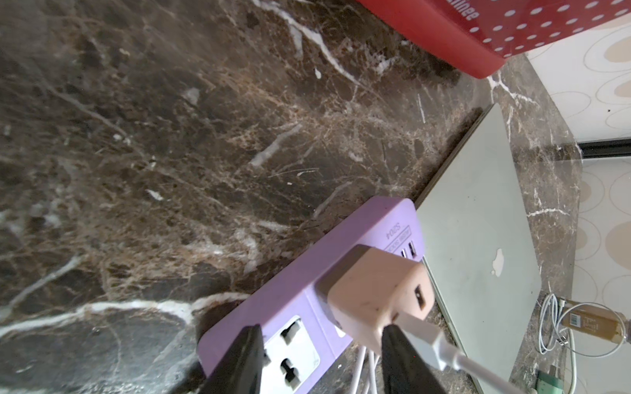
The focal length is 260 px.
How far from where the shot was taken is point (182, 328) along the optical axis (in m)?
0.136

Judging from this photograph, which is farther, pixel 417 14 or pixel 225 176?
pixel 417 14

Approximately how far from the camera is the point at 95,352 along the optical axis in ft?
0.382

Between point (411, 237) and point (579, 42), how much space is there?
1.595 feet

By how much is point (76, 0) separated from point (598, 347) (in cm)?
94.7

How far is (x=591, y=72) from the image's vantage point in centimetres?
45.2

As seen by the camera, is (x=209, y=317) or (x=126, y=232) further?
(x=209, y=317)

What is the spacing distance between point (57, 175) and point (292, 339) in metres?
0.125

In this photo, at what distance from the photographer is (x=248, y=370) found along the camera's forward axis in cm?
7.9

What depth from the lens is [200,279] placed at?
14.0cm

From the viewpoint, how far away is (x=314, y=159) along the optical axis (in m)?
0.178

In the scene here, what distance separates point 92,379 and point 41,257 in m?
0.054

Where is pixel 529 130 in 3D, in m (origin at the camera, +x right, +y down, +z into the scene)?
(0.342, -0.100, 0.410)

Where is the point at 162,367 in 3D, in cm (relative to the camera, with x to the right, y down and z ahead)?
(-7.5, 7.9, 13.1)

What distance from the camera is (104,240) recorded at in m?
0.117

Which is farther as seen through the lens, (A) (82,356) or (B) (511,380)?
(B) (511,380)

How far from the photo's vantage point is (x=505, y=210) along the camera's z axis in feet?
1.072
